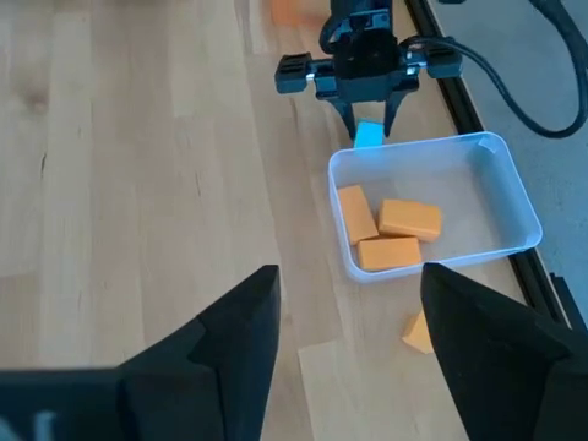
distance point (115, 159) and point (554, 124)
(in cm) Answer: 159.6 centimeters
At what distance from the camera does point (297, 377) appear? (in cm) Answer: 37.7 centimeters
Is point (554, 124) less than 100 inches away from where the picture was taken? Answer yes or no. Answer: yes
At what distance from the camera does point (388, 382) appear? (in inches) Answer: 14.8 inches
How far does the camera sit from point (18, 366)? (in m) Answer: 0.375 meters
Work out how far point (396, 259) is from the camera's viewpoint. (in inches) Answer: 16.0 inches
